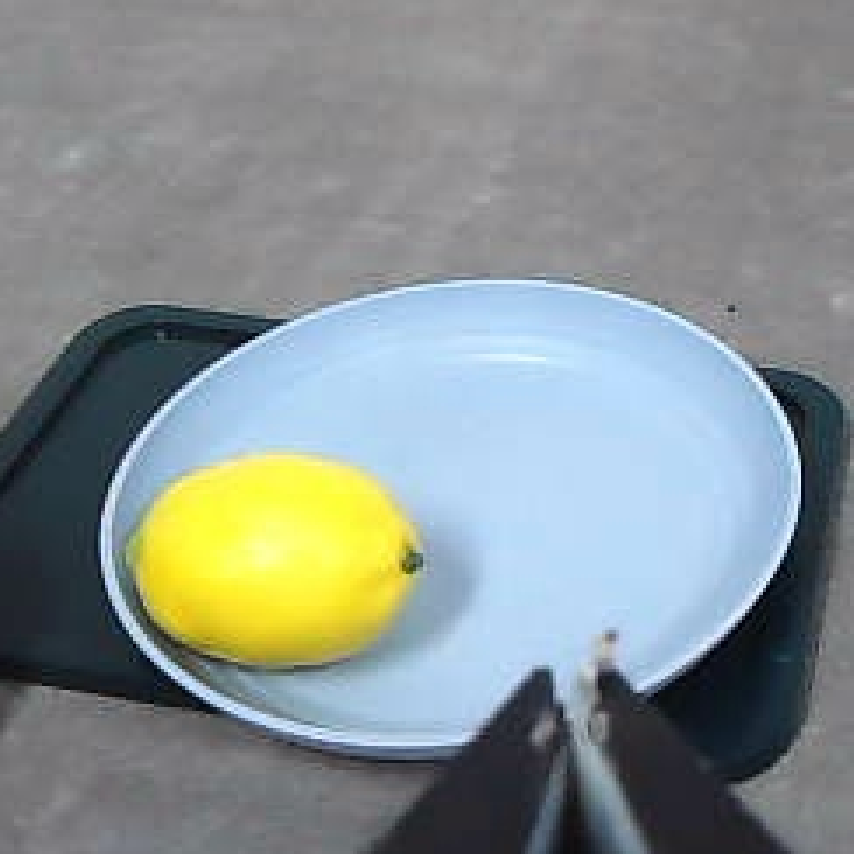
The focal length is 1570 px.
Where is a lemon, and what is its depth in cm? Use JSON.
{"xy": [278, 558], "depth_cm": 39.8}
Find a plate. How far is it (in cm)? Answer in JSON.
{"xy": [589, 460], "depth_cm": 48.9}
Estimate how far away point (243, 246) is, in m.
0.61
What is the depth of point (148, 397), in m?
0.54
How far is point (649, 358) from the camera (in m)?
0.51
